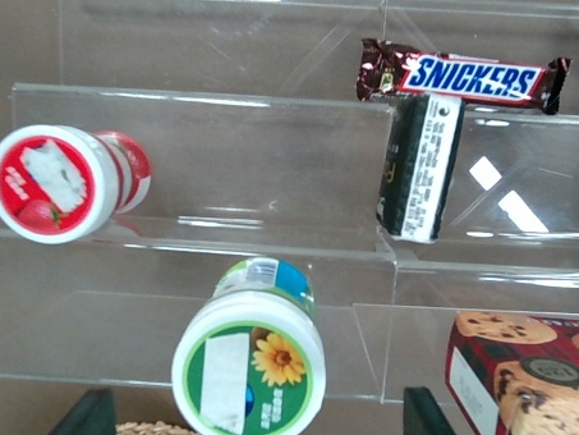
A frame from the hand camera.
What's farther from the viewpoint: the spot at pixel (393, 412) or the spot at pixel (191, 374)? spot at pixel (393, 412)
How far apart, point to point, are the spot at pixel (497, 375) and the spot at pixel (191, 374) in cm? Digits only. 11.9
depth of the spot at pixel (543, 271)
(in cm) Digits only. 25.4
